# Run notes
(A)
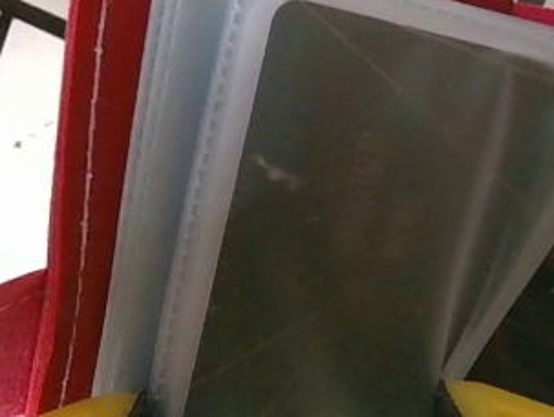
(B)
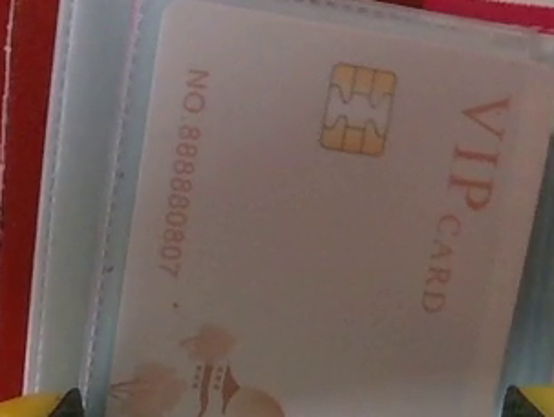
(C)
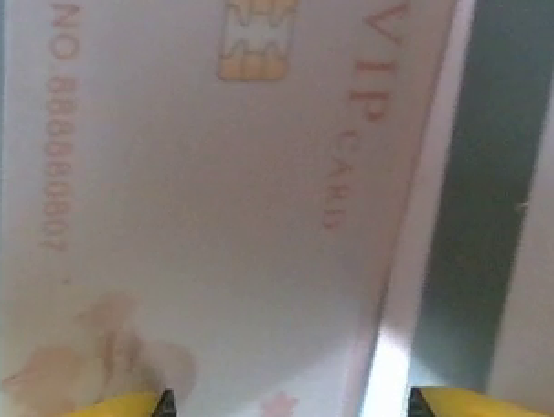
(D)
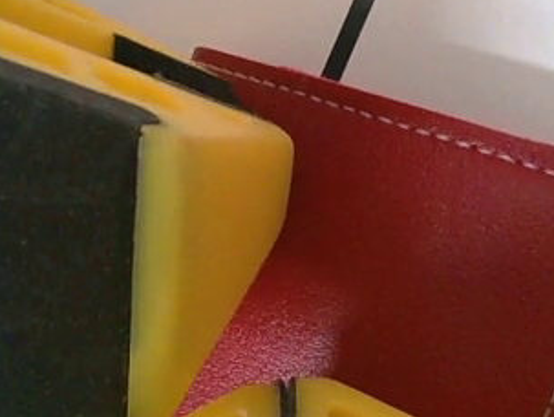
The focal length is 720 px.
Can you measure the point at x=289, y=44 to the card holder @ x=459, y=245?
5.5 cm.
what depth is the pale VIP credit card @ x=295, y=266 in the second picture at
9.1 cm.
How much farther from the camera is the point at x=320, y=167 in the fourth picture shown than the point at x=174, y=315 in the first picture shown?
2.2 cm.
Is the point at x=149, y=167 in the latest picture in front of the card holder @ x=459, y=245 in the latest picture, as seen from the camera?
Yes.
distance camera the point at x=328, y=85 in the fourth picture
10.6 cm.
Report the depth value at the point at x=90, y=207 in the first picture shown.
8.6 cm.
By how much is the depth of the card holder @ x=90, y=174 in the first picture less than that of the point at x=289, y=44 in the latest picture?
4.6 cm.
